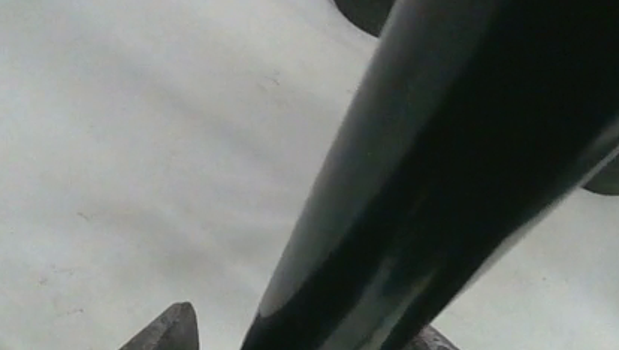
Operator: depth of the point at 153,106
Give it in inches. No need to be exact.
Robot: 19 in
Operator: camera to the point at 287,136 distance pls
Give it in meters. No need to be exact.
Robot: 0.49 m
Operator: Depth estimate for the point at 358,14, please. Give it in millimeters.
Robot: 577 mm
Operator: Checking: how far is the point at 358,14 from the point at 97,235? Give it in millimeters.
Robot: 303 mm
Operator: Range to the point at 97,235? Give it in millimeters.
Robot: 407 mm
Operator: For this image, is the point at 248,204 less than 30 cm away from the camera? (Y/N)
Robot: N
